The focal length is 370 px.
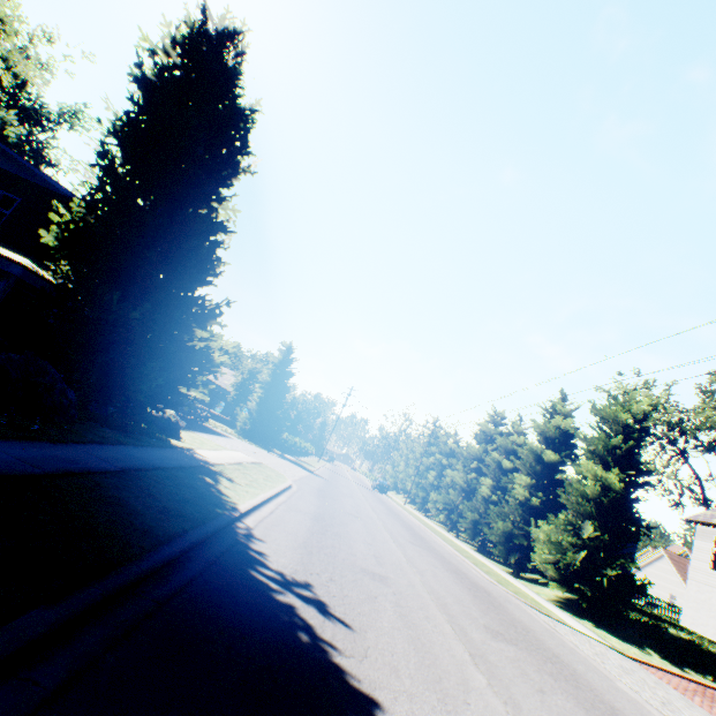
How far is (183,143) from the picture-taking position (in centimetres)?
1199

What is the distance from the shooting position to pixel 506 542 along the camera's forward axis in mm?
21861

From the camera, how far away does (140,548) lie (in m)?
4.02

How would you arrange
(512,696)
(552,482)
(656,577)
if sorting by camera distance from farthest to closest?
(656,577), (552,482), (512,696)

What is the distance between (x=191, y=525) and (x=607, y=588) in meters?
18.7

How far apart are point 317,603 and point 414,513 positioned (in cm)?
3374

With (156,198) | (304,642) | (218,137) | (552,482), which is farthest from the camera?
(552,482)

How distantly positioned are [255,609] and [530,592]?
668 inches

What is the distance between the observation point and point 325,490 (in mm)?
19936

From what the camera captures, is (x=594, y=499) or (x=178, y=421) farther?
(x=594, y=499)

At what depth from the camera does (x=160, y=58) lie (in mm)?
12202

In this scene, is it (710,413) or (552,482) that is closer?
(552,482)

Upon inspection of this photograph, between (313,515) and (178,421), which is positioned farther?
(178,421)

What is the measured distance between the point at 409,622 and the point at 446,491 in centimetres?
3396

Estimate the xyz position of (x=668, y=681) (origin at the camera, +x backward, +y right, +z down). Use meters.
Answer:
(-10.70, 9.03, 9.45)

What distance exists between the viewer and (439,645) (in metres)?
5.50

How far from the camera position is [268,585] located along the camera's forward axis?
16.0 feet

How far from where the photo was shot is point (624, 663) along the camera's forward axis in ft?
33.4

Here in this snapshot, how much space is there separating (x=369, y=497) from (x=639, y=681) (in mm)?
23168

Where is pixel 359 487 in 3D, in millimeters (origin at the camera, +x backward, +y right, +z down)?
(-39742, 129, 13972)

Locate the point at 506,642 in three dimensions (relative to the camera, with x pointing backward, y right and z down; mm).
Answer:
(-7210, 2916, 5590)

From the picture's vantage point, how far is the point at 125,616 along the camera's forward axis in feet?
9.98

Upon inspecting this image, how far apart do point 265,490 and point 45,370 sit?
247 inches
